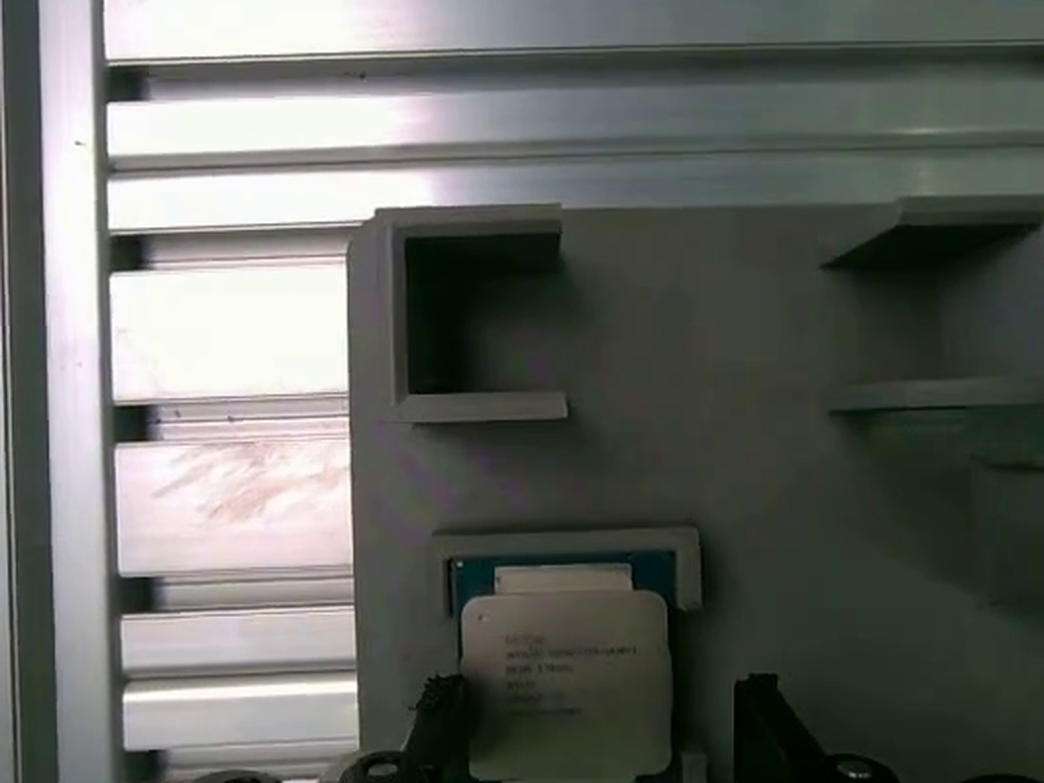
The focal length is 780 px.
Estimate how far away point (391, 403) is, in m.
0.135
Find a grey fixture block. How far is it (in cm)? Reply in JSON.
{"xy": [964, 291], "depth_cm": 16.6}
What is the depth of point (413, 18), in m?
0.183
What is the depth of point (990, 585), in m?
0.175
